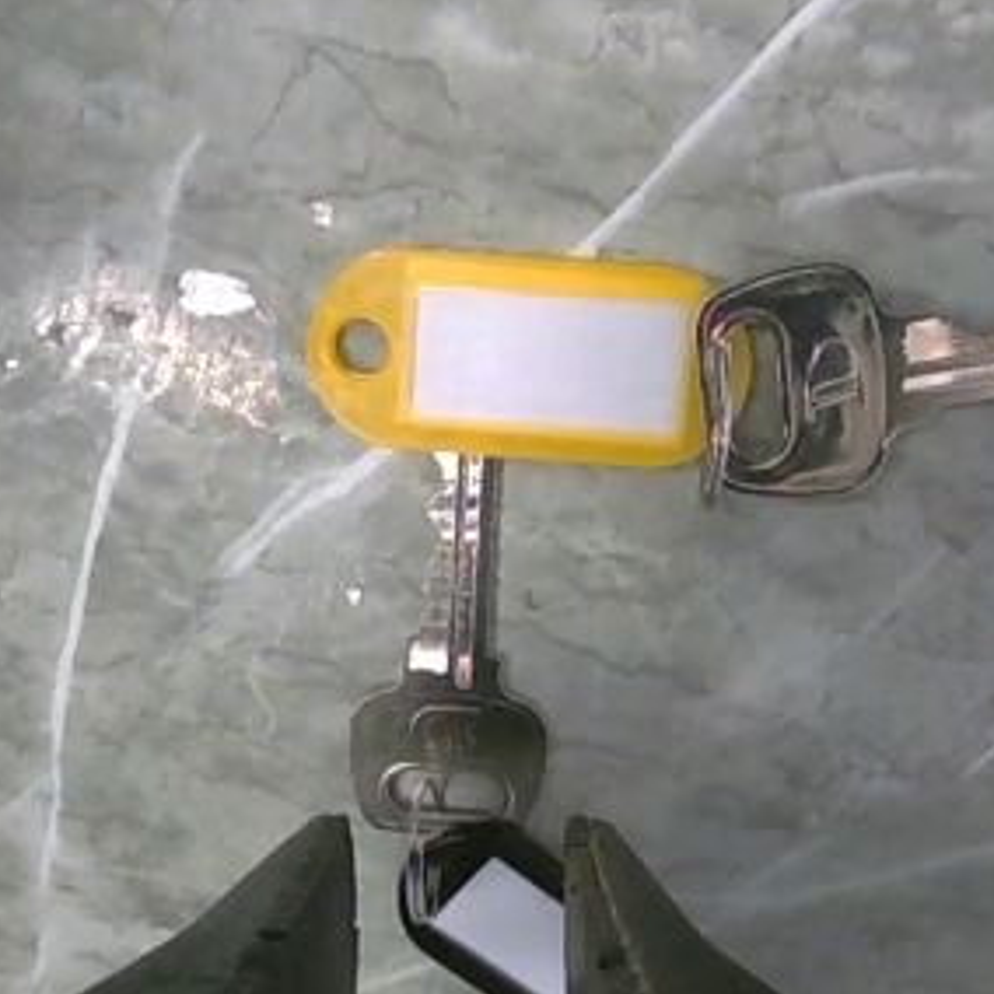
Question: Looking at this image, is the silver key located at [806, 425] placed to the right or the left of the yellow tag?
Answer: Right

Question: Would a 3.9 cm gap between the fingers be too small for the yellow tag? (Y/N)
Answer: N

